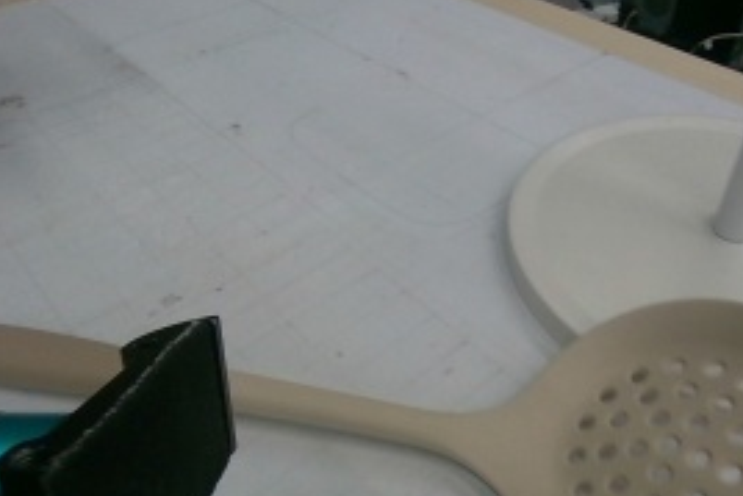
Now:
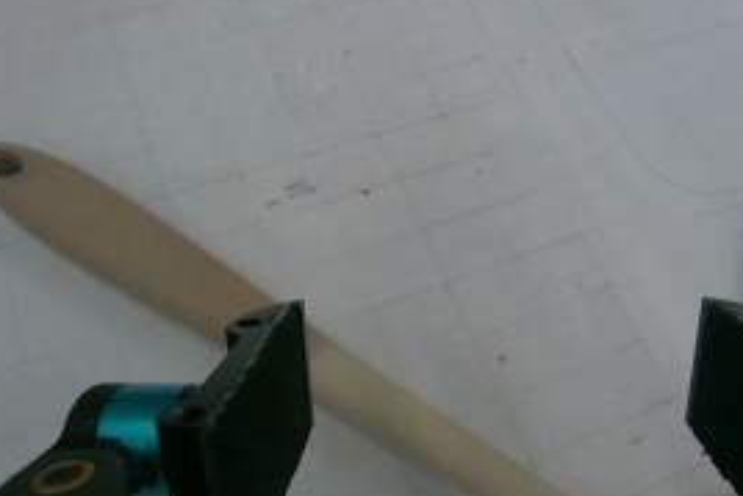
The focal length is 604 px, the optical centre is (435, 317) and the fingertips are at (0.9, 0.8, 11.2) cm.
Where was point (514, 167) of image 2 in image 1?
[320, 246]
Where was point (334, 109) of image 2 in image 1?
[185, 250]
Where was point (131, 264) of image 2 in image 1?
[51, 366]
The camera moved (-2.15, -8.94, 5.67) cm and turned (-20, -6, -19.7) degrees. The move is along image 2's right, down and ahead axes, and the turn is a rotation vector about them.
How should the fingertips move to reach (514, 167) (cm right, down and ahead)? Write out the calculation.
In image 1: (320, 246)
Lens distortion: small
Without the rotation = (320, 246) rotated by (20, 6, 19.7) degrees = (447, -9)
Parallax in y = -9 - 167 = -176 px
Pixels from centre = -9 - 317 = -326 px
Depth = (focal length × move down - pixels from centre × move ahead) / parallax = (604 × (-8.94) - (-326) × 5.67) / (-176) = (-5399.76 - (-1848.42)) / (-176) = -3551.34 / (-176) = 20.2 cm
Right of the camera = (x - centre x) × depth / focal length = (514 - 435) × 20.2 / 604 = 2.6 cm
Down from the camera = (y - centre y) × depth / focal length = (167 - 317) × 20.2 / 604 = -5.0 cm
Offset = (right, down, depth) - fingertips = (2.6, -5.0, 20.2) - (0.9, 0.8, 11.2) = (1.7, -5.8, 9.0) cm
Between the fingers? no
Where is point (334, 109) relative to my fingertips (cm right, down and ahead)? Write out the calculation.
In image 1: (185, 250)
Lens distortion: small
Without the rotation = (185, 250) rotated by (20, 6, 19.7) degrees = (307, -53)
Parallax in y = -53 - 109 = -162 px
Pixels from centre = -53 - 317 = -370 px
Depth = (focal length × move down - pixels from centre × move ahead) / parallax = (604 × (-8.94) - (-370) × 5.67) / (-162) = (-5399.76 - (-2097.9)) / (-162) = -3301.86 / (-162) = 20.4 cm
Right of the camera = (x - centre x) × depth / focal length = (334 - 435) × 20.4 / 604 = -3.4 cm
Down from the camera = (y - centre y) × depth / focal length = (109 - 317) × 20.4 / 604 = -7.0 cm
Offset = (right, down, depth) - fingertips = (-3.4, -7.0, 20.4) - (0.9, 0.8, 11.2) = (-4.3, -7.8, 9.2) cm
Between the fingers? no
